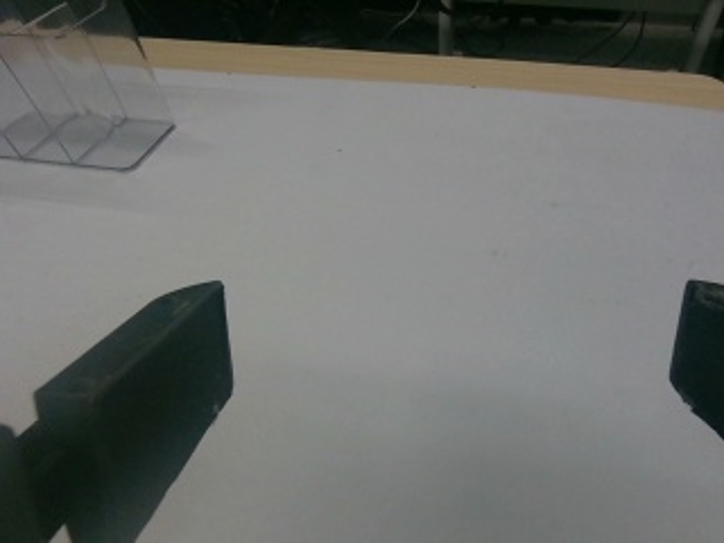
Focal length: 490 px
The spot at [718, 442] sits seventeen centimetres from the camera.
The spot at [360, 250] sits twenty-six centimetres from the camera.
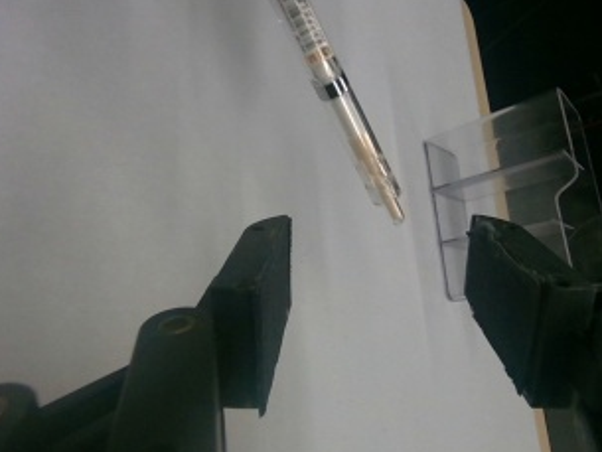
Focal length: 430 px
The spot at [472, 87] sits forty-four centimetres from the camera.
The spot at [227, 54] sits twenty-one centimetres from the camera.
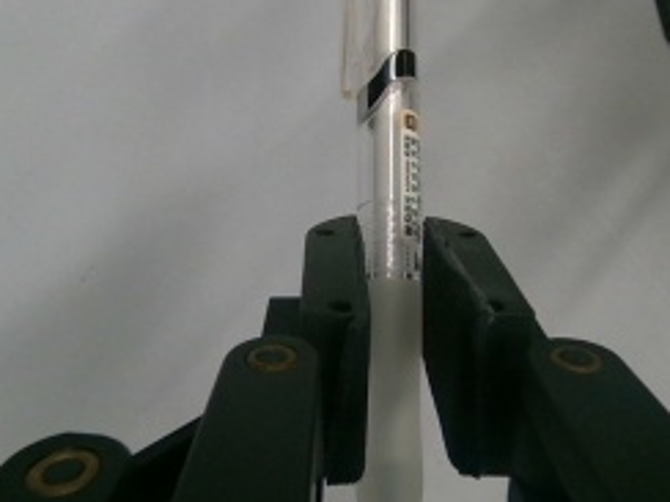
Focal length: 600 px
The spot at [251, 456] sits six centimetres from the camera.
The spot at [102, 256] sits sixteen centimetres from the camera.
